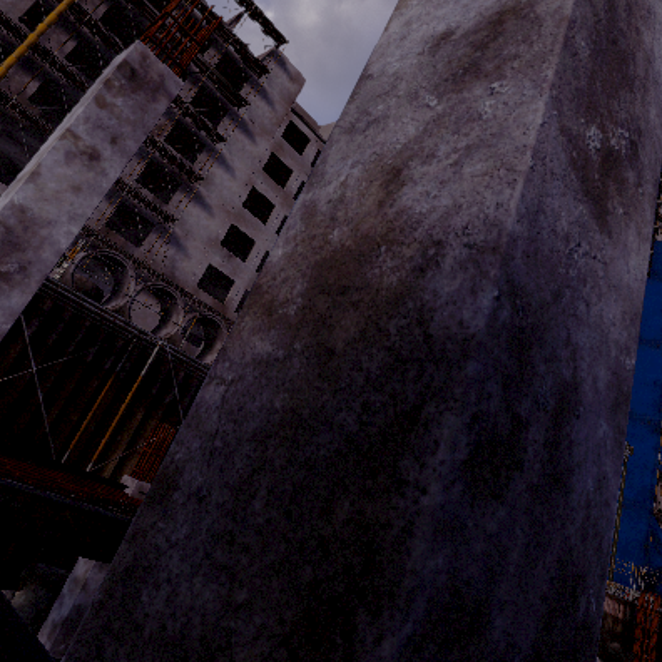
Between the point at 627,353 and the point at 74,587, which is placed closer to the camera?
the point at 627,353

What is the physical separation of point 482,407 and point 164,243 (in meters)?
42.6

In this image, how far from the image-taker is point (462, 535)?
2.27ft

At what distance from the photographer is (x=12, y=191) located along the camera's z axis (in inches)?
193

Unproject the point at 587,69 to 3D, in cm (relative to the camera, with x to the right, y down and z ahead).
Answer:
(52, -53, 98)

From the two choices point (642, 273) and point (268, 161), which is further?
point (268, 161)

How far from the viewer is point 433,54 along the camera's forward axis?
1186mm

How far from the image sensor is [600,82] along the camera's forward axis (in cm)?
103

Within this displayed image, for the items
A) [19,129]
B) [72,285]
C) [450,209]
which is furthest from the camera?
[19,129]

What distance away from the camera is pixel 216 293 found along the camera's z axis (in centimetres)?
5167

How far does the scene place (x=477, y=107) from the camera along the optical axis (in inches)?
38.1

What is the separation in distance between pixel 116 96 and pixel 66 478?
6.42 metres

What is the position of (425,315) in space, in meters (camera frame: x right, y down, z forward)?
(0.14, -0.03, 0.80)

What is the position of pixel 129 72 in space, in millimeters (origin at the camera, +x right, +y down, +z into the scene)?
(-2033, -2633, 5346)

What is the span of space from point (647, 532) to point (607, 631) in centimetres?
1136

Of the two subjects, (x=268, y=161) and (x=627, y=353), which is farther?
(x=268, y=161)

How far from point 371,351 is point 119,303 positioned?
623 inches

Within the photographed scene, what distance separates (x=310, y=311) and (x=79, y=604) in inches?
444

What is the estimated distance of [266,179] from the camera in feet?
153

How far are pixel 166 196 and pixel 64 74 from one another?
1136cm

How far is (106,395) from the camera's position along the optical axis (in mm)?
14906

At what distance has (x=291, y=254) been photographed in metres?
1.15

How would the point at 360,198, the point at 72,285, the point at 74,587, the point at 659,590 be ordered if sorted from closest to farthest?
the point at 360,198, the point at 74,587, the point at 72,285, the point at 659,590
